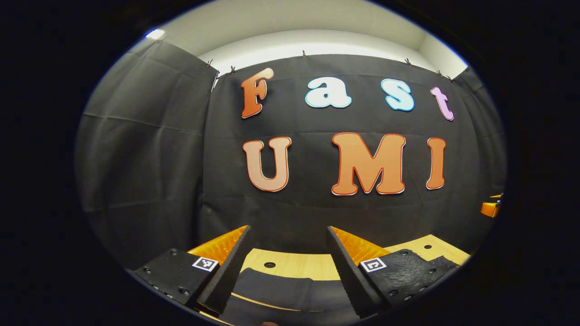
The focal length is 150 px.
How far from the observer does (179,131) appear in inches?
24.26

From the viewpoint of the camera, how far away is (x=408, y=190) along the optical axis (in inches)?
20.51

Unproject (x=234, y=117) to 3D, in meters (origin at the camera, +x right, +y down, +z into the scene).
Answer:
(-0.351, -0.357, 0.828)

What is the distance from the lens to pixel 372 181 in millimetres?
579

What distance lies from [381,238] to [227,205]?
91.7 centimetres

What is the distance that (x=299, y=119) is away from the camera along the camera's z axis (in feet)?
2.29

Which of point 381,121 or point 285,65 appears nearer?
point 381,121

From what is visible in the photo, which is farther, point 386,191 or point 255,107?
point 255,107

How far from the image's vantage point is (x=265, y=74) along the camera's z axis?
2.511ft

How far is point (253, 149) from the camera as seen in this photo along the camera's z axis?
0.80 meters

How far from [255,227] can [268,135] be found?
630 millimetres

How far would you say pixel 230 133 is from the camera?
2.702ft

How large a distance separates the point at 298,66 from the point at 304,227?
106.9 cm

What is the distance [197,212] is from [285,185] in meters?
0.58

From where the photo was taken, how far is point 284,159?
73.2 cm

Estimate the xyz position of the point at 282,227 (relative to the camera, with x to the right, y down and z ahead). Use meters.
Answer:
(-0.040, 0.384, 0.751)

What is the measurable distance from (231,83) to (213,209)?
3.285 ft

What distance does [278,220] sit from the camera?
757 millimetres

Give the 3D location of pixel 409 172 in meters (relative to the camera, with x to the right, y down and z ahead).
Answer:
(0.574, 0.029, 0.521)

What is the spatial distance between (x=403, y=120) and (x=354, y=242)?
739 mm
